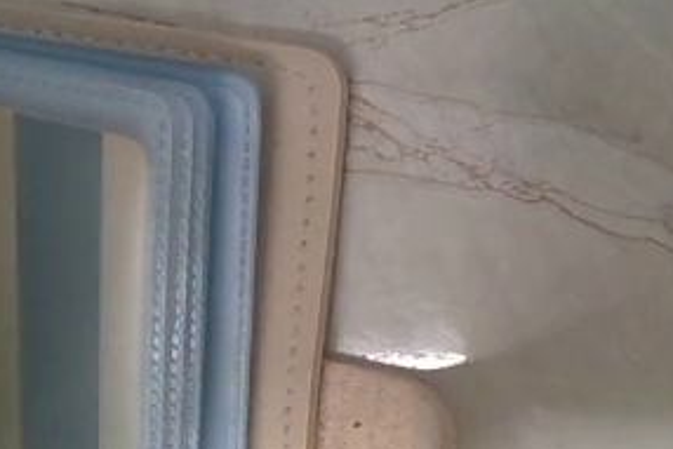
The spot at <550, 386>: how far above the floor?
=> Around 0.0 inches
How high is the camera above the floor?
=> Around 4.3 inches
